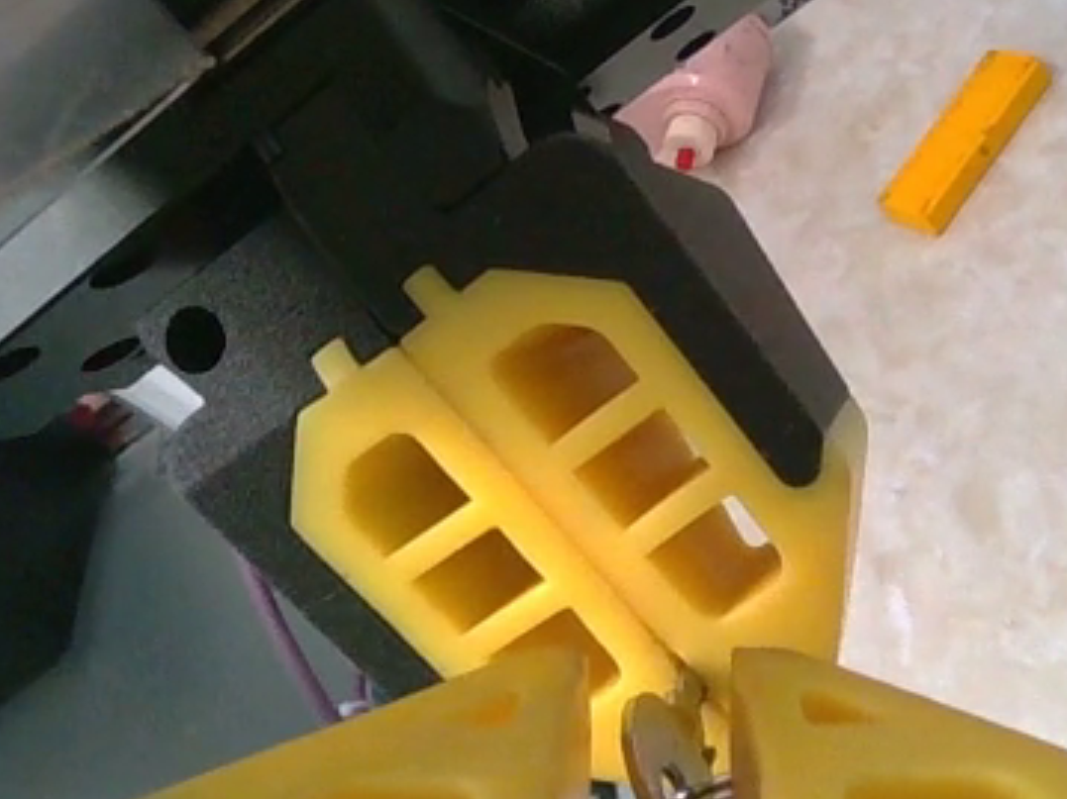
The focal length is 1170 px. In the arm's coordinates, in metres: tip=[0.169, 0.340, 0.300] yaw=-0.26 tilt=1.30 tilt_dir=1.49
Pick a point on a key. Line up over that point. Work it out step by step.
Key: pixel (673, 785)
Spot straight below the gripper: (662, 706)
Gap right in the picture ≈ -0.009 m
Gap up in the picture ≈ 0.001 m
Picture right, in the arm's axes = (cos(yaw), sin(yaw)) = (cos(-0.26), sin(-0.26)) = (0.966, -0.257)
Picture up, in the arm's axes = (-sin(yaw), cos(yaw)) = (0.257, 0.966)
Move = gap right · picture right + gap up · picture up = -0.009 · (0.966, -0.257) + 0.001 · (0.257, 0.966) = (-0.008, 0.003) m
New position = tip + move = (0.169, 0.340) + (-0.008, 0.003) = (0.161, 0.343) m
Length of the move = √((-0.008)² + 0.003²) = 0.009 m
Lined up to begin with (within 0.02 m)? 0.009 < 0.02, so yes
